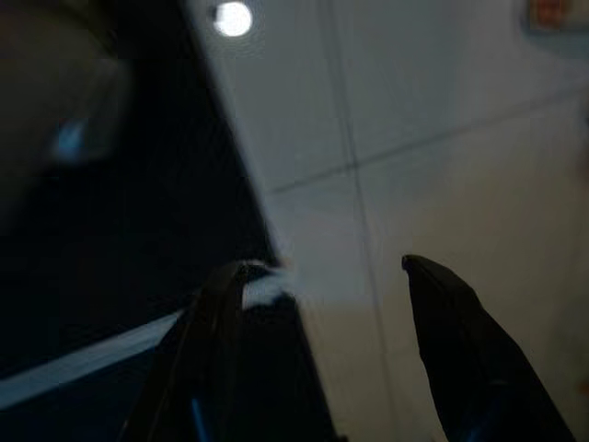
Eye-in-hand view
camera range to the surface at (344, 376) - 926 mm
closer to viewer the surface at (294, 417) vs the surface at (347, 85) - the surface at (347, 85)
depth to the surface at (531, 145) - 865 mm
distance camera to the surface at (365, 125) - 705 mm
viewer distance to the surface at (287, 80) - 631 mm
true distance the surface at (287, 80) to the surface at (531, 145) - 613 mm
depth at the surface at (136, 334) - 711 mm
